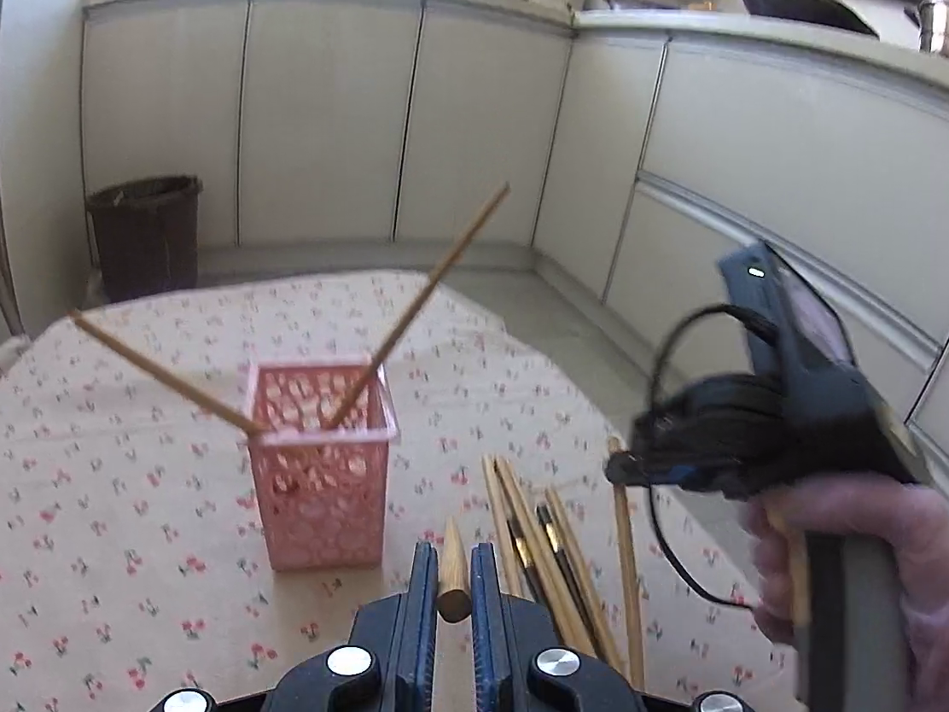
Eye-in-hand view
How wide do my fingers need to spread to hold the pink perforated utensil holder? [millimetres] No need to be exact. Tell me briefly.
Around 68 millimeters, I'd say.
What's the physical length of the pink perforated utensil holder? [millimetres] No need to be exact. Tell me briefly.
close to 122 millimeters
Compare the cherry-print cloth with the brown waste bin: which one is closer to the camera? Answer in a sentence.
It looks like the cherry-print cloth is nearer.
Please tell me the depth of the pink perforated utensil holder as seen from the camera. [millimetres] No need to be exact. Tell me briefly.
Somewhere near 259 millimeters.
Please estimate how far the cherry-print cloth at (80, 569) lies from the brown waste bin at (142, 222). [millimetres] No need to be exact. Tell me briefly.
826 millimeters or so.
